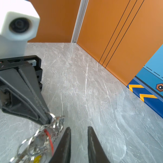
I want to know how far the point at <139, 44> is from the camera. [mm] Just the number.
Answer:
545
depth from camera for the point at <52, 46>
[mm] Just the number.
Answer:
656
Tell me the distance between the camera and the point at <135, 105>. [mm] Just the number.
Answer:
513
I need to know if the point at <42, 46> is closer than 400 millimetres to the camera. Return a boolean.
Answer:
False
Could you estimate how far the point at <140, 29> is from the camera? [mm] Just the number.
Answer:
526
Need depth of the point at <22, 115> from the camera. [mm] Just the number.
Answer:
128
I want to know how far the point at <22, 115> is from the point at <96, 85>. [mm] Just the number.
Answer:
423
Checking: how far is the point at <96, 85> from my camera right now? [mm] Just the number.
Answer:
516
